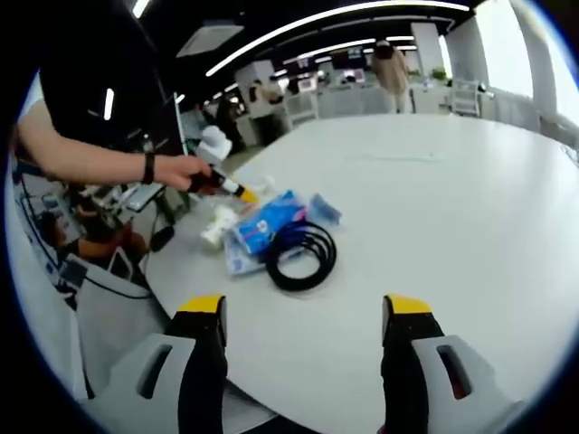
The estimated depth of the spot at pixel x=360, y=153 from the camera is 537 mm.
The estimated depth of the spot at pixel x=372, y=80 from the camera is 2551 mm.
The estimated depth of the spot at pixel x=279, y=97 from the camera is 3181 mm.
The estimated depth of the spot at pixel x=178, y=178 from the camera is 331 mm.
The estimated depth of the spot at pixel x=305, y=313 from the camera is 218 mm.
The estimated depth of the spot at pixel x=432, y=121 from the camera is 634 mm.
